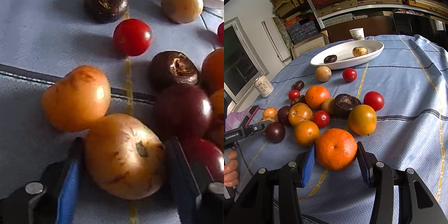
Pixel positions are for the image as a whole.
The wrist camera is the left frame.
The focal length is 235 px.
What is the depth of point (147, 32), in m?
0.178
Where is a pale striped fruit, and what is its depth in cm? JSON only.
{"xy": [125, 157], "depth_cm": 9.9}
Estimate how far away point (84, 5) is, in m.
0.195
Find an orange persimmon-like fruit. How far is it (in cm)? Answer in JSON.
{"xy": [76, 102], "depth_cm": 11.4}
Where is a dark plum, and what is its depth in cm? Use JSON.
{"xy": [182, 110], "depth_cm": 13.8}
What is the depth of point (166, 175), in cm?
11.2
